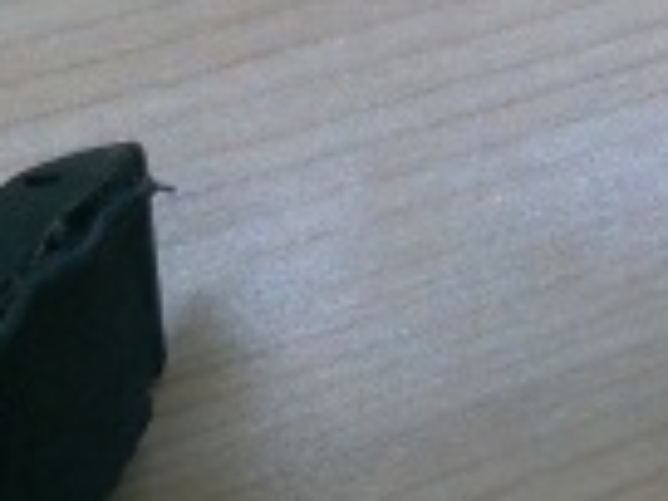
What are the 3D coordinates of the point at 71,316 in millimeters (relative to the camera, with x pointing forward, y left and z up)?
(76, 18, -4)

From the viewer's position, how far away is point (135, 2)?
0.124m

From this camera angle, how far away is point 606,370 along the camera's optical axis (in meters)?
0.102

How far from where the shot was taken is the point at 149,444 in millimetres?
104

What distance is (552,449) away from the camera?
0.326 feet

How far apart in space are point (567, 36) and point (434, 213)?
1.04 inches

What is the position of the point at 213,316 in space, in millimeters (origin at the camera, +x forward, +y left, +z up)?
(108, 11, -6)

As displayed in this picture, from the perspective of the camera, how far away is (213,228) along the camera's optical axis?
0.112m

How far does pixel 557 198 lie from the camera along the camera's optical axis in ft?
0.358

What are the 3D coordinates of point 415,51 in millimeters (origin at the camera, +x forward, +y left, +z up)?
(118, -9, 22)

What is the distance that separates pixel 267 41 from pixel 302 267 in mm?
28

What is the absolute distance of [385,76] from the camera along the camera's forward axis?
0.117 meters

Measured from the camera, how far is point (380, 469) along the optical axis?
0.100 m

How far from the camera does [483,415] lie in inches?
3.99

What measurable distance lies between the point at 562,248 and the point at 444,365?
0.017 metres
